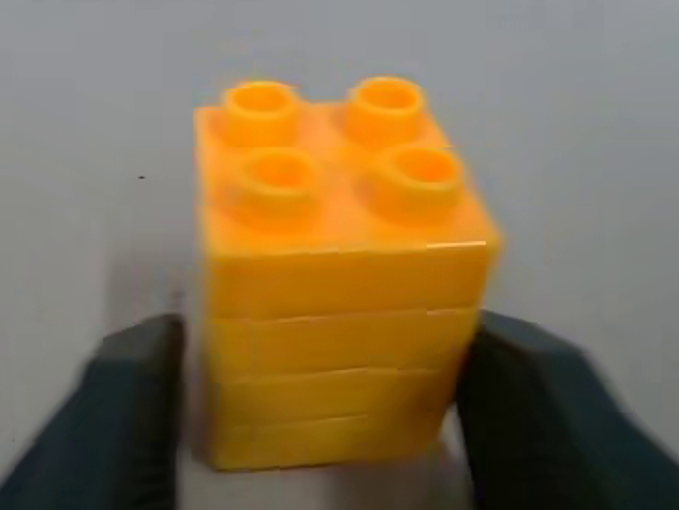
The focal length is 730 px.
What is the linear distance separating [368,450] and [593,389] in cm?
3.0

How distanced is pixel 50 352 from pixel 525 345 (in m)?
0.068

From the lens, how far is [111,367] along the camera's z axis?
0.079 m

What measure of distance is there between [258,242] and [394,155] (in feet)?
0.063

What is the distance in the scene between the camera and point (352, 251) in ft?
0.255

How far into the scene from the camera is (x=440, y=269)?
8.1cm

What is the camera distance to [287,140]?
0.299 ft

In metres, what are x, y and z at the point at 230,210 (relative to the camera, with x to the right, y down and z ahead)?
(-0.012, -0.005, 0.080)

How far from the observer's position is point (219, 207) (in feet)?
0.266

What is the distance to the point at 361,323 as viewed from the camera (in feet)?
0.275

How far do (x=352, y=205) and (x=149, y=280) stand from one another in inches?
1.83

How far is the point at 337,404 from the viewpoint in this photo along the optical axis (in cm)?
9.1

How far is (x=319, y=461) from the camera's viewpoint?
0.305 ft

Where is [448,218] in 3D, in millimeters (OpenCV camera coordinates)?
(12, -4, 83)

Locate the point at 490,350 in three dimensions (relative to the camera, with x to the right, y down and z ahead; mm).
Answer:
(17, 11, 87)

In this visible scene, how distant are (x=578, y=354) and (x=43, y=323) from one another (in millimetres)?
77

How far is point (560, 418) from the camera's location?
0.238ft
